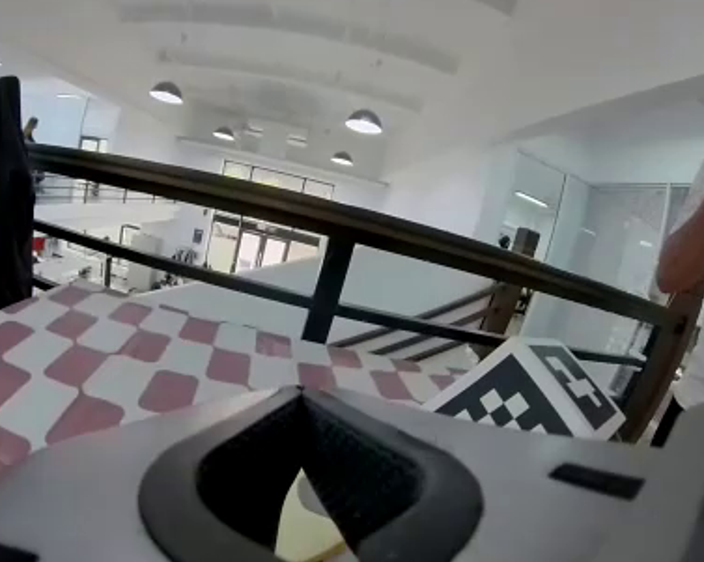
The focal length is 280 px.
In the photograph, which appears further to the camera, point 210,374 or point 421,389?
point 421,389

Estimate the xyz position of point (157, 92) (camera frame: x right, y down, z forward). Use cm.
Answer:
(-254.9, -255.3, 272.2)

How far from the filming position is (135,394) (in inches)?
10.75

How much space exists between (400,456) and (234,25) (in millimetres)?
4711

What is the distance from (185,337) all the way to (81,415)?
226 millimetres

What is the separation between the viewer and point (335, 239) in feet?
1.971

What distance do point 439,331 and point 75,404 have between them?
0.728m

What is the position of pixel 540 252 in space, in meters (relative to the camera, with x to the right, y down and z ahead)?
(2.576, -0.331, 3.588)

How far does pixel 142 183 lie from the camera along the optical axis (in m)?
0.494

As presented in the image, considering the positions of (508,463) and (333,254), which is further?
(333,254)

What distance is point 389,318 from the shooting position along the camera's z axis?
68.0 centimetres

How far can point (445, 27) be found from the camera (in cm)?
248.3

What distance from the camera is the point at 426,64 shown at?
3258 millimetres

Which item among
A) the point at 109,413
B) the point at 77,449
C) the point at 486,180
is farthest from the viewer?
the point at 486,180

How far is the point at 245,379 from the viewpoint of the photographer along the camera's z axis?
0.386m

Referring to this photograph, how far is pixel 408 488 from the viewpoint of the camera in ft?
0.200

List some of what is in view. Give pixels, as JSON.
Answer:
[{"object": "bread", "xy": [307, 525]}]

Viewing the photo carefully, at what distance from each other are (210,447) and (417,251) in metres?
0.596
